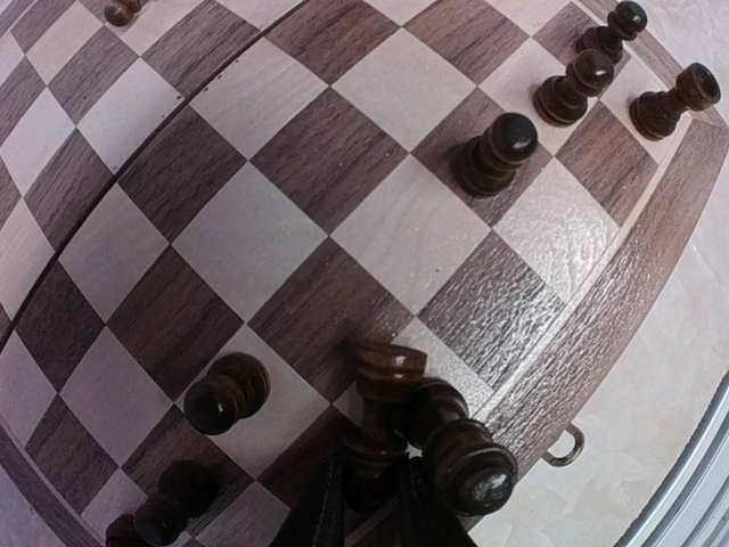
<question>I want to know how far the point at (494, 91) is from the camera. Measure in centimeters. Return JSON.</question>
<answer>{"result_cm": 10.5}</answer>
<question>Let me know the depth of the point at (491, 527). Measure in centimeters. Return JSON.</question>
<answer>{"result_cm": 11.9}</answer>
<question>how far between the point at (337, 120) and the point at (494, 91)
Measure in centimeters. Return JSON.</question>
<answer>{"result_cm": 4.7}</answer>
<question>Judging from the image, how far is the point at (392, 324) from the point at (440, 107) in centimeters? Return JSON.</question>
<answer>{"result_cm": 6.0}</answer>
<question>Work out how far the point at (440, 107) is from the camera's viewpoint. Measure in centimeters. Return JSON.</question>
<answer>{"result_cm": 10.4}</answer>
